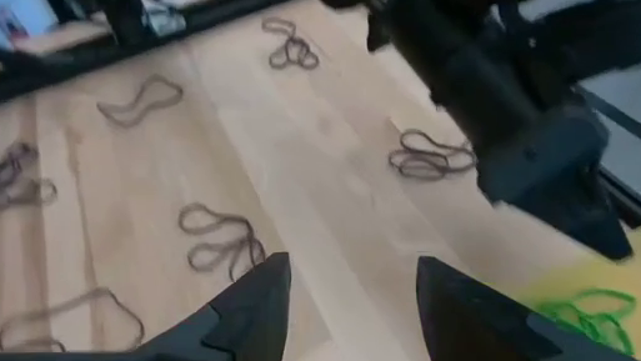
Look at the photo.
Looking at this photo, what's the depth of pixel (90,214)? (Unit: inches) Maybe 18.1 inches.
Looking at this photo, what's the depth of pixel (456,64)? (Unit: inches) Maybe 9.5 inches.
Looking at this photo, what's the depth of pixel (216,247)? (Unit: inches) Maybe 16.4 inches.
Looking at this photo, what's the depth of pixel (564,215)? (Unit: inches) Maybe 9.2 inches.
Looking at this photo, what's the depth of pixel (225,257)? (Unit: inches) Maybe 16.0 inches.
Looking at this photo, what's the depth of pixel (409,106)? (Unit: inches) Maybe 20.5 inches.
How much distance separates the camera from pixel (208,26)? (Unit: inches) About 27.2 inches.
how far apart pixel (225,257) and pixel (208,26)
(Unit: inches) Roughly 17.7 inches.
